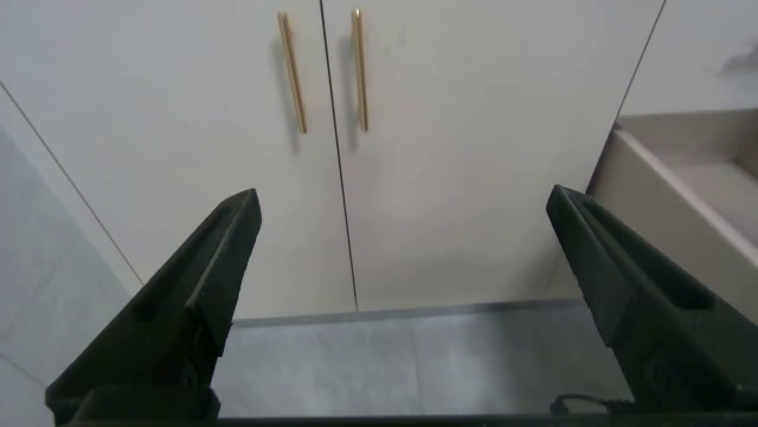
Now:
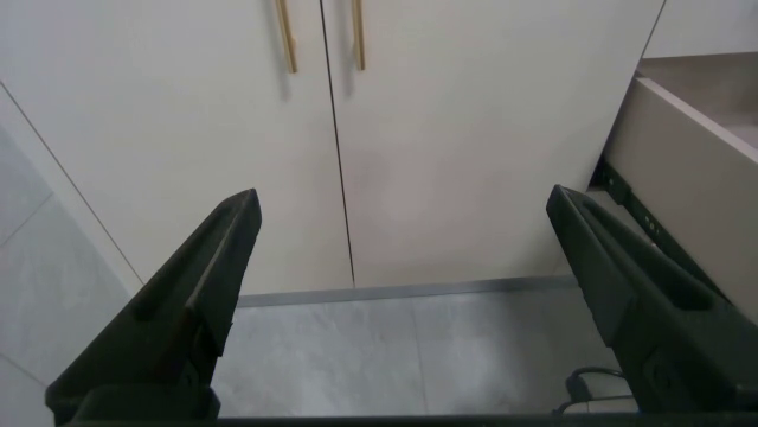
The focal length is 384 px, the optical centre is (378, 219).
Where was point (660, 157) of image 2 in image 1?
[636, 203]
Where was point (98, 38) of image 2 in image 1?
[130, 105]
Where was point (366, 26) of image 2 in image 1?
[369, 92]
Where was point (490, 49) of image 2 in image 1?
[482, 109]
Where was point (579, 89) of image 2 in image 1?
[563, 141]
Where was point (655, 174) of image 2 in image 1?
[632, 218]
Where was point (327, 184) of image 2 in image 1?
[333, 223]
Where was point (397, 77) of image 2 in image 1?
[397, 134]
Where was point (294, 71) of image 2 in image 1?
[304, 132]
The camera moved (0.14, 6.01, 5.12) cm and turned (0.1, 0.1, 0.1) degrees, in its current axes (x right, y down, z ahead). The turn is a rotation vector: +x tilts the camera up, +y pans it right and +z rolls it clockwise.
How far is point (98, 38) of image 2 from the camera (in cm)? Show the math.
Match in image 1: (130, 105)
Lens distortion: small
Without the rotation = (130, 105) rotated by (-0.1, -0.1, -0.1) degrees = (129, 106)
Parallax in y = 106 - 38 = 68 px
Pixels from centre = 106 - 219 = -113 px
Depth = (focal length · move down - pixels from centre · move ahead) / parallax = (384 · 6.01 - (-113) · 5.12) / 68 = (2307.84 - (-578.56)) / 68 = 2886.4 / 68 = 42.4 cm
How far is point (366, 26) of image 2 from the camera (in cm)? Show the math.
Match in image 1: (369, 92)
Lens distortion: small
Without the rotation = (369, 92) rotated by (-0.1, -0.1, -0.1) degrees = (368, 93)
Parallax in y = 93 - 26 = 67 px
Pixels from centre = 93 - 219 = -126 px
Depth = (focal length · move down - pixels from centre · move ahead) / parallax = (384 · 6.01 - (-126) · 5.12) / 67 = (2307.84 - (-645.12)) / 67 = 2952.96 / 67 = 44.1 cm
